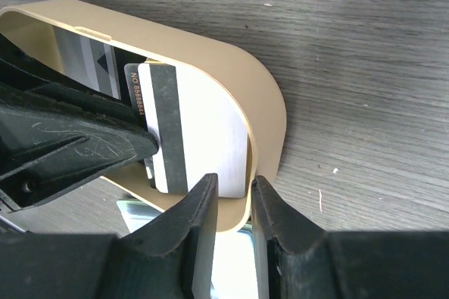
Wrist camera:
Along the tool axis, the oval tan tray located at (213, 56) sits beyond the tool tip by 0.04 meters.
